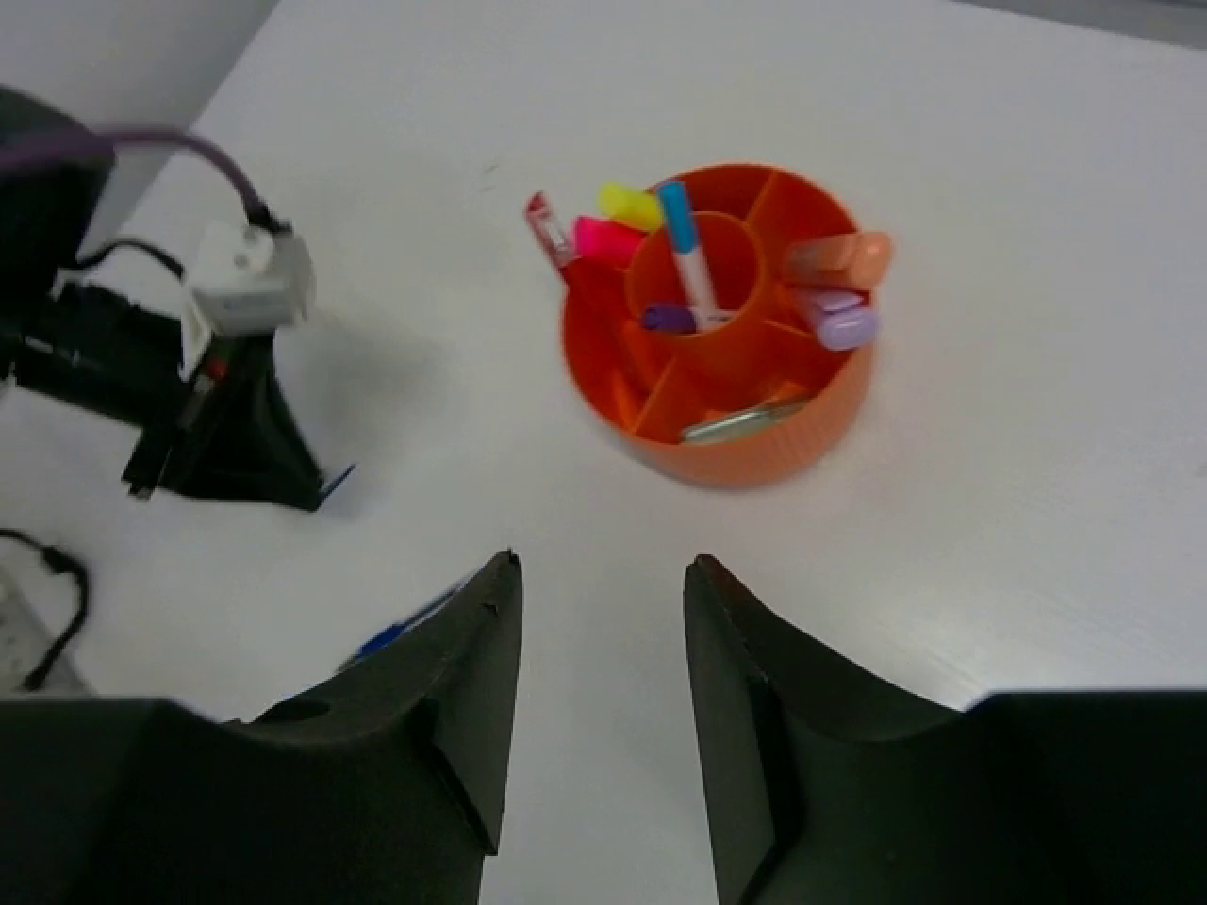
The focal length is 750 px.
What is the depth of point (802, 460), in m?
0.36
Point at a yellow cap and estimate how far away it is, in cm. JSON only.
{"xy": [627, 206], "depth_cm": 35.4}
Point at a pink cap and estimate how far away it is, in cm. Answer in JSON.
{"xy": [600, 240], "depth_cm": 36.1}
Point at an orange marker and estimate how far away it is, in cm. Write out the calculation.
Position in the image: (840, 263)
Opposite edges: (838, 236), (838, 287)
Size in the image = 287 - 236 = 51 px
Actual size: about 2.1 cm
Depth = focal length * actual size / size in the image = 750 * 2.1 / 51 = 30.9 cm
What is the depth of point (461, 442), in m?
0.49
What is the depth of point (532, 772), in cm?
41.0
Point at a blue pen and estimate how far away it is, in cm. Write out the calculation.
Position in the image: (672, 193)
Opposite edges: (668, 181), (704, 312)
Size in the image = sqrt((704 - 668)^2 + (312 - 181)^2) = 136 px
Actual size: about 6.1 cm
Depth = focal length * actual size / size in the image = 750 * 6.1 / 136 = 33.6 cm
